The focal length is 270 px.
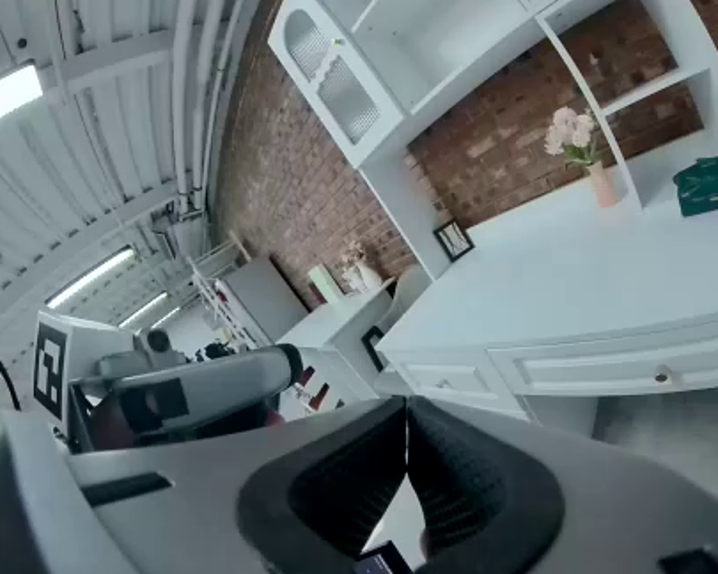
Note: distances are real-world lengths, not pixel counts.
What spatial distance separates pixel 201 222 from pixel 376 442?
4.13m

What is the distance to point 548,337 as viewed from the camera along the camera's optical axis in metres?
0.36

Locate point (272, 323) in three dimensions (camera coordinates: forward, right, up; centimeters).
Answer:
(265.7, -86.1, -35.9)

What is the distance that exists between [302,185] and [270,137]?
1.370 feet

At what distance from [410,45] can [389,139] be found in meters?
0.38

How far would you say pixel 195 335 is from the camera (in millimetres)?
5088

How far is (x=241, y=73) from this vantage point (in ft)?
5.01

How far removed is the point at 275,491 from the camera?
50 millimetres

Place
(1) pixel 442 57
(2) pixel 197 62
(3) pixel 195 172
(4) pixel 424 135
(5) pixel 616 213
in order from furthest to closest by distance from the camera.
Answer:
(3) pixel 195 172
(2) pixel 197 62
(4) pixel 424 135
(1) pixel 442 57
(5) pixel 616 213

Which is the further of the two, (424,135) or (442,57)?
(424,135)

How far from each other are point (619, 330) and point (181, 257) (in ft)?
16.79

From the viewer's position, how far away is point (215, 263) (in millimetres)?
3215

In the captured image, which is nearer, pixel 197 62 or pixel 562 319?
pixel 562 319

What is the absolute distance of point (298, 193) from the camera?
6.041 feet

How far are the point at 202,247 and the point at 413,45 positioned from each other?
4431mm

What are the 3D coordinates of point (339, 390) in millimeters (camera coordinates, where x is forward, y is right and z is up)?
(1999, -162, -785)

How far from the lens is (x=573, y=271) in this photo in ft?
1.45

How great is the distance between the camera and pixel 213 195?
10.270 ft

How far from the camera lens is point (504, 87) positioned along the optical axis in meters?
0.66

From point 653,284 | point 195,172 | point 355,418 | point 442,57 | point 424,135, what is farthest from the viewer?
point 195,172

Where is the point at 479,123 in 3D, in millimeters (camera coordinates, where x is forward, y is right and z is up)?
(793, 414, 592)

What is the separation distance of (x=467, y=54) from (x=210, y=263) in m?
3.35

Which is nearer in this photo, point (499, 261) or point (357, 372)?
point (499, 261)
